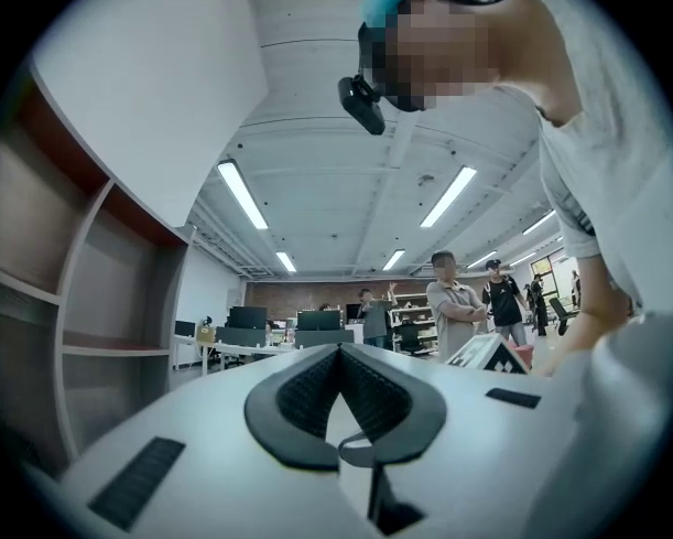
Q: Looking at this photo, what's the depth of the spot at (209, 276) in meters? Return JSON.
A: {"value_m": 3.67}
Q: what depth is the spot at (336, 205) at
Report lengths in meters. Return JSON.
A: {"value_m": 2.56}
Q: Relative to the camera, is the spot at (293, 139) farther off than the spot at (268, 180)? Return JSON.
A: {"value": false}
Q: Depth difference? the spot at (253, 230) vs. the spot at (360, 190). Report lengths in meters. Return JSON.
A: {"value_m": 0.86}
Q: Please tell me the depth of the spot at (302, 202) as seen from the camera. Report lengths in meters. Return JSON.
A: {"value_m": 2.45}
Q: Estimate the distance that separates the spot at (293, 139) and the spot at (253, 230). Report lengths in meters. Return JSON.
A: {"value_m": 2.13}
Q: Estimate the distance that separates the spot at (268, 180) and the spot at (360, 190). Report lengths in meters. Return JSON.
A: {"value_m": 1.30}
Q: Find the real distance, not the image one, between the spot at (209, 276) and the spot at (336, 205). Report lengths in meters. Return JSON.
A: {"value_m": 3.65}
